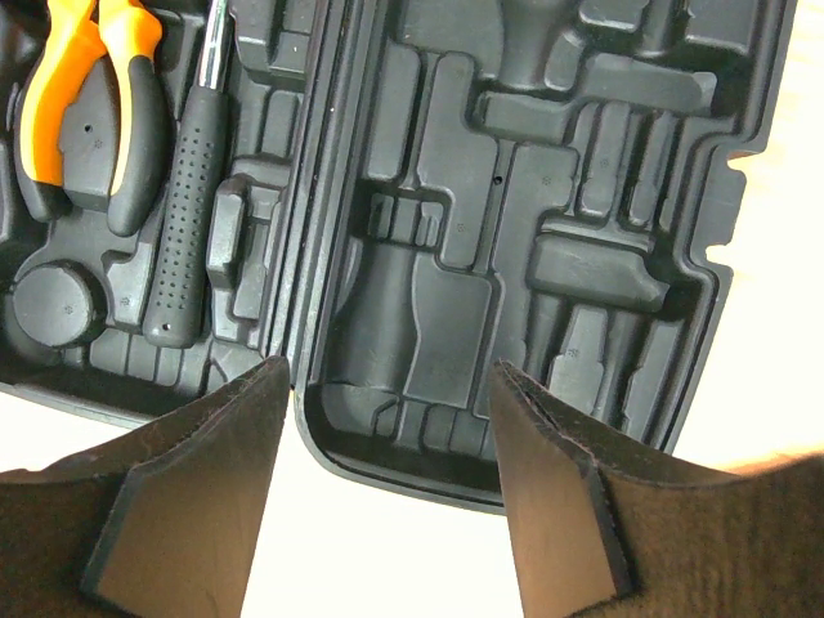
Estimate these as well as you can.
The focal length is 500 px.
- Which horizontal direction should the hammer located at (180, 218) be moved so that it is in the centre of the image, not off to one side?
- Right.
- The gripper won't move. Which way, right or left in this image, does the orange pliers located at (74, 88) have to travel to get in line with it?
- Right.
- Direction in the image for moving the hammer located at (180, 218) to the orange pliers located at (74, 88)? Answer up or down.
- Up.
